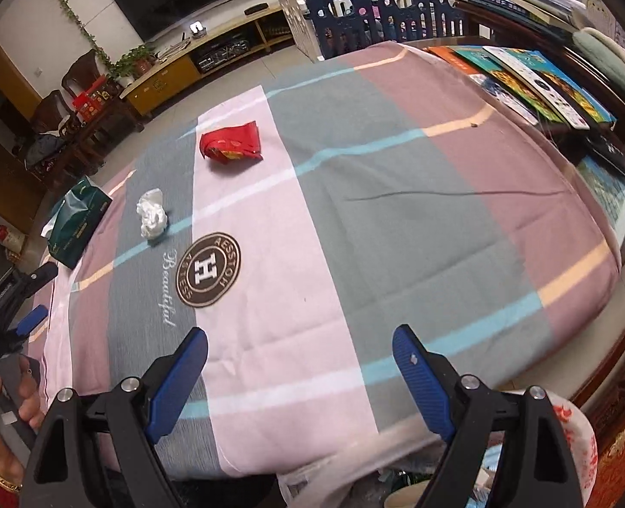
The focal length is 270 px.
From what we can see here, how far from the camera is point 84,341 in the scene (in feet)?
0.834

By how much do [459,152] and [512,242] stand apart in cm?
11.0

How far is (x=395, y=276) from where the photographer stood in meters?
0.194

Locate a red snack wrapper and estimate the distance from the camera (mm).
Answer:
(231, 142), 286 mm

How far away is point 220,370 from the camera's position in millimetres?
195

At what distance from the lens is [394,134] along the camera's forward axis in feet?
0.858

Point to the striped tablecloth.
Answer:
(349,220)

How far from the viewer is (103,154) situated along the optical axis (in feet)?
6.195

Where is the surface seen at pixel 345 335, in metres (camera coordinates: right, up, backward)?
(0.024, -0.058, -0.185)

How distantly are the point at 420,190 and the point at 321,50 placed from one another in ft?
4.574

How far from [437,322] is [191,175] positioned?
0.339m

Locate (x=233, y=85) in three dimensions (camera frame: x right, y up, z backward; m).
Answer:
(-0.550, 1.202, -1.549)

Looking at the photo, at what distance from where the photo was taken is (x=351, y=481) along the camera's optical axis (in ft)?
0.414

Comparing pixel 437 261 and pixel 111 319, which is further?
pixel 111 319

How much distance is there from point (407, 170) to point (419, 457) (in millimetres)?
243

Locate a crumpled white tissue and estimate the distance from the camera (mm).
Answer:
[151, 214], 274 mm

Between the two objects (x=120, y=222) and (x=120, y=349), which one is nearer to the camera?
(x=120, y=349)

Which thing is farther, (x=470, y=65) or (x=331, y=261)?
(x=470, y=65)

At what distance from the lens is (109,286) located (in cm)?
28.3

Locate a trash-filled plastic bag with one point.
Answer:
(392, 486)

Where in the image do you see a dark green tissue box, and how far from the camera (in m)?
[76, 224], 0.322 m

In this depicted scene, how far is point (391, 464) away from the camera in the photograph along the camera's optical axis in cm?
12.9
